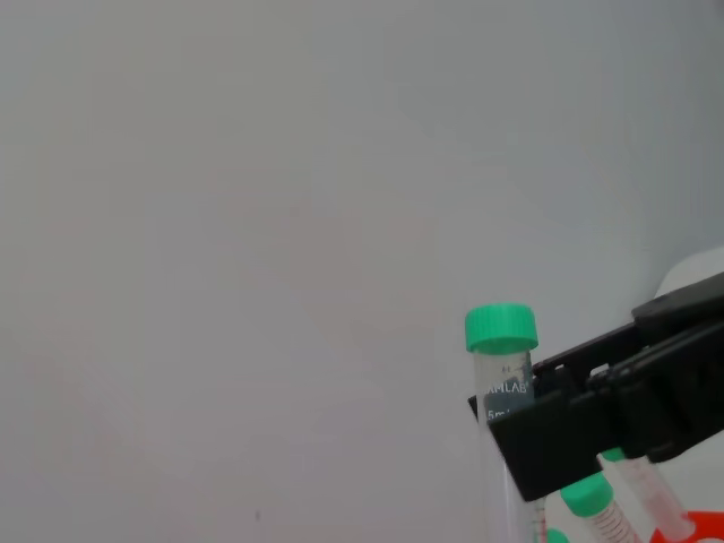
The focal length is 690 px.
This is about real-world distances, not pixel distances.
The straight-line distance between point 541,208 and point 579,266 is 2 inches.
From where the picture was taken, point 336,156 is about 18 inches away.
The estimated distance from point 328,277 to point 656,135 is 16 inches.
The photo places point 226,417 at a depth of 15 inches.
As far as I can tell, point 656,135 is 26 inches from the camera.
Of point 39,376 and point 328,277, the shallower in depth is point 39,376.
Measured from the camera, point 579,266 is 23 inches away.
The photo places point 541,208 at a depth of 22 inches.
